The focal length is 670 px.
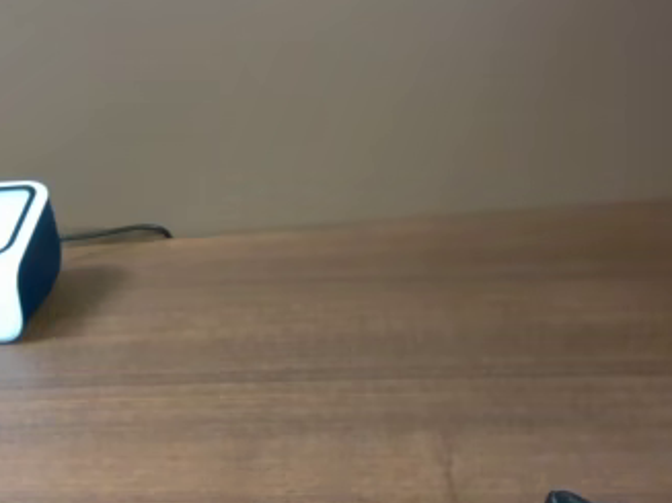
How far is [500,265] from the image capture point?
0.535 m

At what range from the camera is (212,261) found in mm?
564

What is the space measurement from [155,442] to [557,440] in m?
0.213

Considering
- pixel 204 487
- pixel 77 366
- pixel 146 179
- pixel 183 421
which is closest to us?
pixel 204 487

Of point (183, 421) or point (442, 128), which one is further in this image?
point (442, 128)

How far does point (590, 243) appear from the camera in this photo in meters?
0.566

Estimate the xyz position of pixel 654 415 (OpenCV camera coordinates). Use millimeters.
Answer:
(163, 87, 379)

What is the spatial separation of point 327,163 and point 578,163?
0.213 meters

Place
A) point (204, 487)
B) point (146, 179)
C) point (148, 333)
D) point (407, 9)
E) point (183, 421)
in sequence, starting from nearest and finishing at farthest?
point (204, 487) → point (183, 421) → point (148, 333) → point (407, 9) → point (146, 179)

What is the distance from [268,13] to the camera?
1.766 ft

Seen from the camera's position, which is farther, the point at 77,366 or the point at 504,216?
the point at 504,216

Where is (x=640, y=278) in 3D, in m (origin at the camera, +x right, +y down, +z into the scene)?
(0.208, 0.020, 0.511)

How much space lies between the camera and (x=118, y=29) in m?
0.531

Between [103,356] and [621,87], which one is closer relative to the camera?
[103,356]

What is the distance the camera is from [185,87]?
55.7 cm

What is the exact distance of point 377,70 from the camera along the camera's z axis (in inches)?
22.34

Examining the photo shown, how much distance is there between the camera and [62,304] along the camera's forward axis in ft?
1.666

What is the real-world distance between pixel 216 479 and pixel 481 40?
406mm

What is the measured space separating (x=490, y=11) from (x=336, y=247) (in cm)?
22.0

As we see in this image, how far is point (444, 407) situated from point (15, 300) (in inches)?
11.76

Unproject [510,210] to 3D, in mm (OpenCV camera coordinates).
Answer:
(149, -35, 627)

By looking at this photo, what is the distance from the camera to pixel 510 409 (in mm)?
383

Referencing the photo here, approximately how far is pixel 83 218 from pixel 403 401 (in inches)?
14.41
